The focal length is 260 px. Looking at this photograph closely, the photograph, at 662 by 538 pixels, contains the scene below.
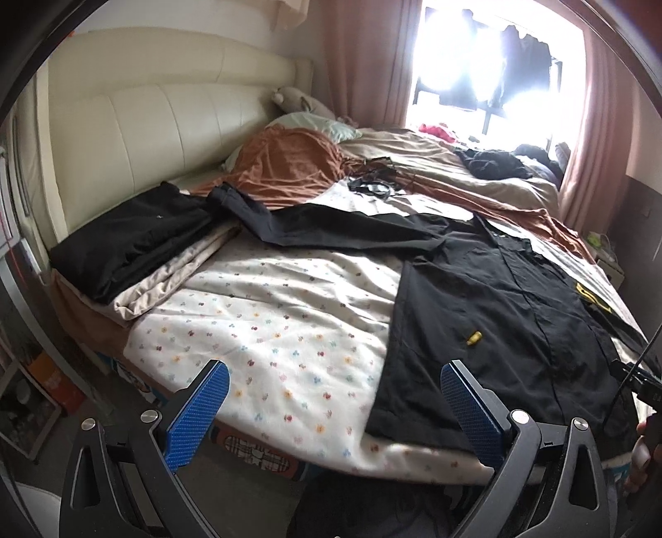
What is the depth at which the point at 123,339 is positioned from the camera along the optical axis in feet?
0.825

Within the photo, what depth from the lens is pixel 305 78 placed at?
1372mm

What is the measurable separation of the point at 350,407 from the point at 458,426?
4.48 inches

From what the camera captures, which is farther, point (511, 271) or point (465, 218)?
point (465, 218)

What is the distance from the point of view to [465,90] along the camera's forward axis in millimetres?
1401

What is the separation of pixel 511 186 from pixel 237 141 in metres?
1.362

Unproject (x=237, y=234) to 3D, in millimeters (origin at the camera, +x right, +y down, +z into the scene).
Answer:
(-188, -106, 474)

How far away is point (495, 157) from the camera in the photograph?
1.146 m

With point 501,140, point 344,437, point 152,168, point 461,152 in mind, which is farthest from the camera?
point 501,140

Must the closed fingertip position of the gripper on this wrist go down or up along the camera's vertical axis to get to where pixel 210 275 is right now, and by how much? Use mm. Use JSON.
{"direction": "up", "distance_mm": 53}

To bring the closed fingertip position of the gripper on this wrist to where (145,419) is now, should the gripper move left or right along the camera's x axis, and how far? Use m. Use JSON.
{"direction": "left", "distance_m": 0.065}

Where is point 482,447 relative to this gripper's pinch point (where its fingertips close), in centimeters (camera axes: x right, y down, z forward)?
(5.6, 2.4, -6.3)

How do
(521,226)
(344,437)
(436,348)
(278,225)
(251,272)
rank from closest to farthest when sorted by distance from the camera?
(344,437)
(436,348)
(251,272)
(278,225)
(521,226)

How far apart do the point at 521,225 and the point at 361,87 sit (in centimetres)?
139.8

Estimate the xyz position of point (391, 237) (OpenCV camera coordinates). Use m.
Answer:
(0.126, -0.106, 0.516)

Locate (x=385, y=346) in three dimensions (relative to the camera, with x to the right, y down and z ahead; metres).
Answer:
(0.067, 0.073, 0.305)

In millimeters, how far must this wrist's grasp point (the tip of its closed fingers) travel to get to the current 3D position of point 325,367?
148

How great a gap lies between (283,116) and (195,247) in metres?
1.112

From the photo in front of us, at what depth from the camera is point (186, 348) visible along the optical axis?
0.254m

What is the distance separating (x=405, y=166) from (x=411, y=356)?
1018mm

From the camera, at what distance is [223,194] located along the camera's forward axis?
0.413 m

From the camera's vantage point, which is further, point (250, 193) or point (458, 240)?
point (250, 193)

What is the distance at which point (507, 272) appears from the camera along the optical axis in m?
0.493

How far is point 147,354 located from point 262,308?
6.59 inches

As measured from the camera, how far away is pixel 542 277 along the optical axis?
512mm

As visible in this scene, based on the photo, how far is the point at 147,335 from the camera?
25.3 cm

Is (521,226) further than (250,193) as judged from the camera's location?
Yes
